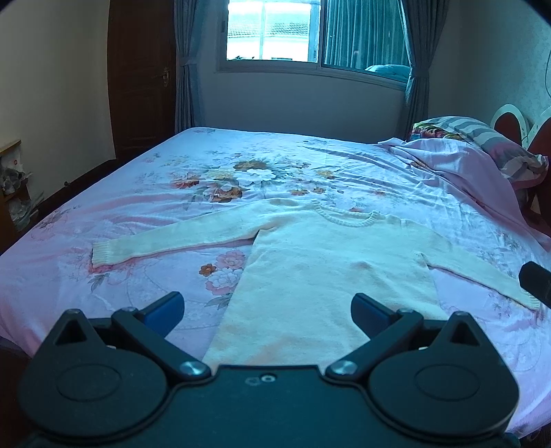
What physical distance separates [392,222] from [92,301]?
0.70 meters

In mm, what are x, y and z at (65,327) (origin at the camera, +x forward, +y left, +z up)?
(67, 75, -35)

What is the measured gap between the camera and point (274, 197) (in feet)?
2.30

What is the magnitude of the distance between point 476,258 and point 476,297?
16.6 cm

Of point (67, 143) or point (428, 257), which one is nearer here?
point (428, 257)

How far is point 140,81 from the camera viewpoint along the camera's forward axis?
1.95 meters

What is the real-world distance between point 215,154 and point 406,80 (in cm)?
185.4

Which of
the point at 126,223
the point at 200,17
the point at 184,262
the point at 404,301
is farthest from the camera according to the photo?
the point at 200,17

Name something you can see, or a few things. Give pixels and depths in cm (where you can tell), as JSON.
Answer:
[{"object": "small cream knit sweater", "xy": [323, 275], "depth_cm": 45.2}, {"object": "dark door", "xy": [141, 75], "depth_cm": 192.1}, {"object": "floral bed sheet", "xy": [193, 179], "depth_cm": 80.3}, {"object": "window", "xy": [275, 30]}]

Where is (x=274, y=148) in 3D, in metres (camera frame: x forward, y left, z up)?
(1.148, -0.023, 0.397)

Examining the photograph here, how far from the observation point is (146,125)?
2.18 m

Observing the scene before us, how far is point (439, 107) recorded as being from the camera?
161.7cm

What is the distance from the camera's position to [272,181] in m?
0.80

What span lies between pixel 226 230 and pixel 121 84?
2535 millimetres

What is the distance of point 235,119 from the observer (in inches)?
80.35

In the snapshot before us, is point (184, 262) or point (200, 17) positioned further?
point (200, 17)

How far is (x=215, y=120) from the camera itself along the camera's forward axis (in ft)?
6.80

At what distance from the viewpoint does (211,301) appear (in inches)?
15.44
